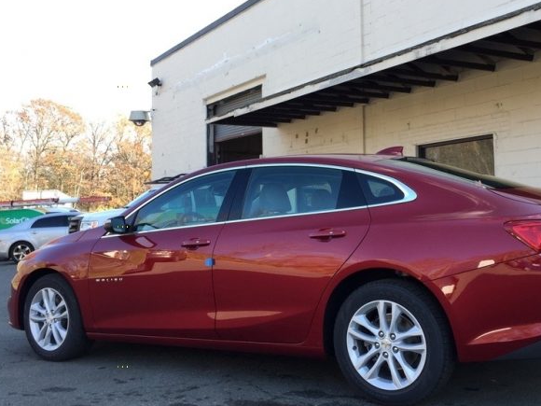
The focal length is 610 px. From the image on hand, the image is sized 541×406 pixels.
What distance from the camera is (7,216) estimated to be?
19.1 meters

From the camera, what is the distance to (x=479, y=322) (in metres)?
3.41

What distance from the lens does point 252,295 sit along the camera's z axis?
4201 millimetres

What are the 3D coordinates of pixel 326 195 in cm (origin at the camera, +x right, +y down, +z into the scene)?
(39, -5, 416)

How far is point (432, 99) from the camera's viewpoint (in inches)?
439

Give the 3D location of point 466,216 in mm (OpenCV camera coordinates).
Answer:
(1159, 77, 3561)

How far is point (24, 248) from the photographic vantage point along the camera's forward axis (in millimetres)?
17608

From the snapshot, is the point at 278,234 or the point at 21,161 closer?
the point at 278,234

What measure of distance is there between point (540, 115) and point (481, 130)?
1174 mm

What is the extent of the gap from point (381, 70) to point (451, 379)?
6.40m

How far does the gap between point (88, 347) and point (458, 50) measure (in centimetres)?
666

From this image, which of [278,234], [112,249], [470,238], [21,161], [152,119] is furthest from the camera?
[21,161]

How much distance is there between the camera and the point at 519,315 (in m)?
3.34

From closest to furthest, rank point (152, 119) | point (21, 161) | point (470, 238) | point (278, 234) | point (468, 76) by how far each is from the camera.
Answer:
point (470, 238), point (278, 234), point (468, 76), point (152, 119), point (21, 161)

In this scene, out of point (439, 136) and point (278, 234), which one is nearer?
point (278, 234)

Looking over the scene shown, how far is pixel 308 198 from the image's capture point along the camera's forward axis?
4.24 m

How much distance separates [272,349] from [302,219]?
2.96 feet

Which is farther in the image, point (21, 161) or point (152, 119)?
point (21, 161)

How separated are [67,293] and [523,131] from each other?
7254 mm

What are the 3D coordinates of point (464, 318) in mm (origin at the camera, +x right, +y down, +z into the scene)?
(1104, 656, 3445)

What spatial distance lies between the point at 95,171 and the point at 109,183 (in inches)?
83.8

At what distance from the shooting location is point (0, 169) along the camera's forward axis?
2584 inches

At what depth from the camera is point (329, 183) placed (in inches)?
165
